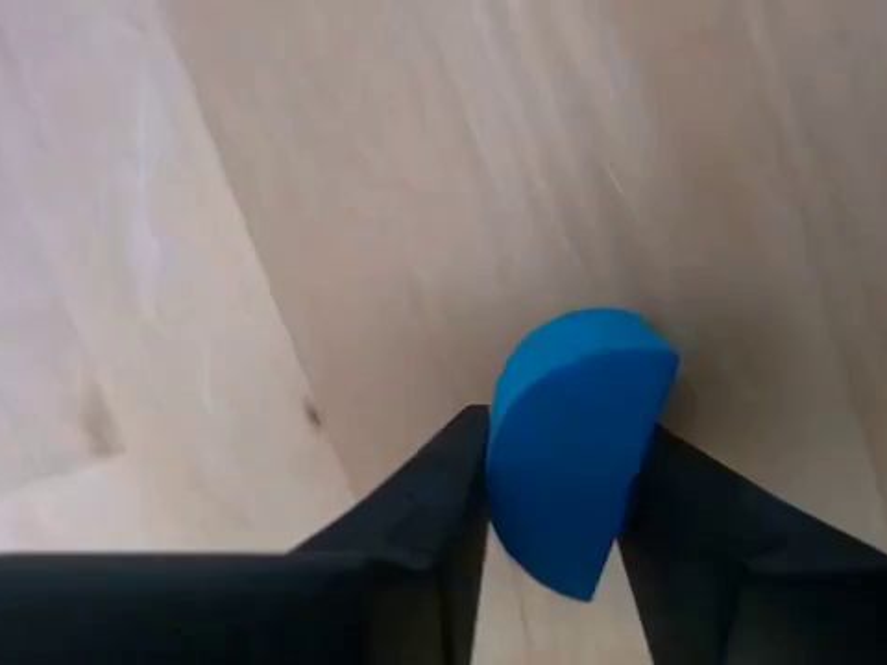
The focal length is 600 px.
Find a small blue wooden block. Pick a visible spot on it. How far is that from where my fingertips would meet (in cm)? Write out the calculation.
Where the fingertips would meet: at (552, 442), depth ~ 11.0 cm
Small blue wooden block: at (588, 377), depth ~ 7.9 cm
Forward = object depth - fingertip depth = 7.9 - 11.0 = -3.1 cm
Right of the fingertips ~ 0.2 cm
Down from the fingertips ~ -1.4 cm
Straight-line distance = sqrt(forward**2 + right**2 + down**2) = sqrt((-3.1)**2 + 0.2**2 + (-1.4)**2) = 3.4 cm
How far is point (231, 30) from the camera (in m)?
0.099
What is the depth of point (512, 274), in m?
0.098
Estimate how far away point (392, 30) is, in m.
0.095
